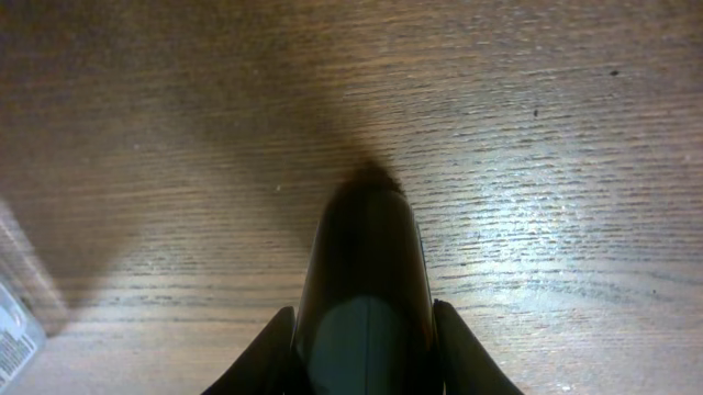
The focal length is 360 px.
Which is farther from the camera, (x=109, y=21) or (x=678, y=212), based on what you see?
(x=678, y=212)

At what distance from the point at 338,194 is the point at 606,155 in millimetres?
87

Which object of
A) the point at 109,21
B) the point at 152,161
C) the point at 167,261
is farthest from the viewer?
the point at 167,261

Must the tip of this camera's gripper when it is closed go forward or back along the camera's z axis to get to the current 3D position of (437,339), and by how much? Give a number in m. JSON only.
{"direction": "back", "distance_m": 0.025}

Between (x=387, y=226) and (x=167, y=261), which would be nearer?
(x=387, y=226)

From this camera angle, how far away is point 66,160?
0.12 meters

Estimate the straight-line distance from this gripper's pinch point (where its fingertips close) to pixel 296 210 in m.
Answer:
0.05

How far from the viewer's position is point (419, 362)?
0.222ft

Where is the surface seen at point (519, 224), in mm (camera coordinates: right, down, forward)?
(61, 10, 127)

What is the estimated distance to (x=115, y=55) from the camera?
0.10m

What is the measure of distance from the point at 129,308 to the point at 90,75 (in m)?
0.10

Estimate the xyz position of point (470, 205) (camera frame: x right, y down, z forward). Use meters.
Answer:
(0.042, 0.003, 0.124)

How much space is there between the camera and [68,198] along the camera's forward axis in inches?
4.96

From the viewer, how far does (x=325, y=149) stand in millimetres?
114

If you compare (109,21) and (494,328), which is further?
(494,328)

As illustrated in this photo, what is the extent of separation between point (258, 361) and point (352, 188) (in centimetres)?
6.7

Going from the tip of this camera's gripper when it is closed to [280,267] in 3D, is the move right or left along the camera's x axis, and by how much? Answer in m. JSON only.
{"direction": "left", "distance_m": 0.026}

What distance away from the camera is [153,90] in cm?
10.6

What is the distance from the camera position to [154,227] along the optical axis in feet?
0.43

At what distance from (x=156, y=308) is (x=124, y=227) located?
43mm

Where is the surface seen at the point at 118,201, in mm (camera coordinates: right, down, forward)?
(-82, 2, 126)

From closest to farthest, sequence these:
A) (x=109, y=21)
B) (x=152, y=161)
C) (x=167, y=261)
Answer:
(x=109, y=21), (x=152, y=161), (x=167, y=261)

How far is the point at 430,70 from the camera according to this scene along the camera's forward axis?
0.10 metres

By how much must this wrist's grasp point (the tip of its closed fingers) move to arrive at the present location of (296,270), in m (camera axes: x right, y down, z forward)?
(-0.020, -0.006, 0.046)

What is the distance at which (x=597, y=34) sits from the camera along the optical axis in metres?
0.10

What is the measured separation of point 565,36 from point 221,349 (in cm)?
18.0

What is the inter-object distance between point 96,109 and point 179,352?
4.64 inches
